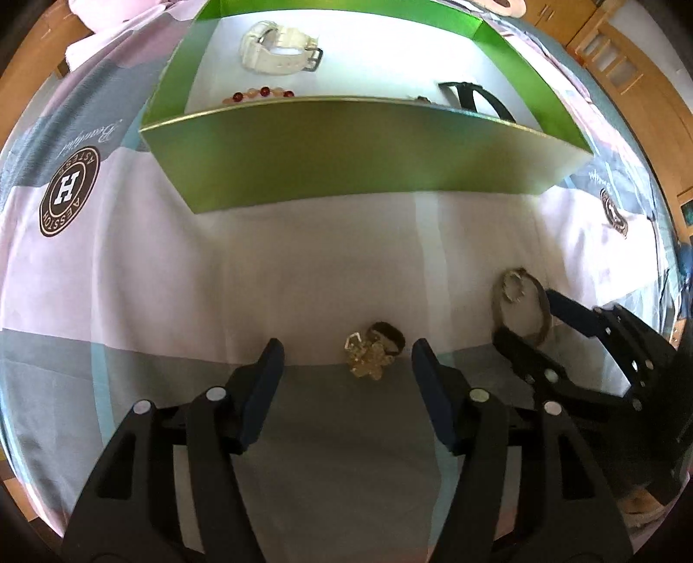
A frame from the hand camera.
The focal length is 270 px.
Between point (291, 261) and point (552, 278), how far is it?
A) 0.414m
B) 0.198m
Answer: B) 0.198m
Of point (552, 278) and point (129, 169), which has the smaller depth?
A) point (552, 278)
B) point (129, 169)
Answer: B) point (129, 169)
In this picture, how far from the camera is point (186, 355)?
A) 0.069m
B) 0.113m
Answer: B) 0.113m
Measure point (186, 355) to point (537, 375), straight line.
A) 0.180m
B) 0.051m
C) 0.096m
Answer: A) 0.180m
If I'm looking through this camera, how far away is point (537, 375)?
A) 0.105m
B) 0.063m
Answer: A) 0.105m
At what distance from the camera does point (291, 261) appear?
A) 0.070m
B) 0.494m
C) 0.258m
D) 0.135m
Answer: D) 0.135m
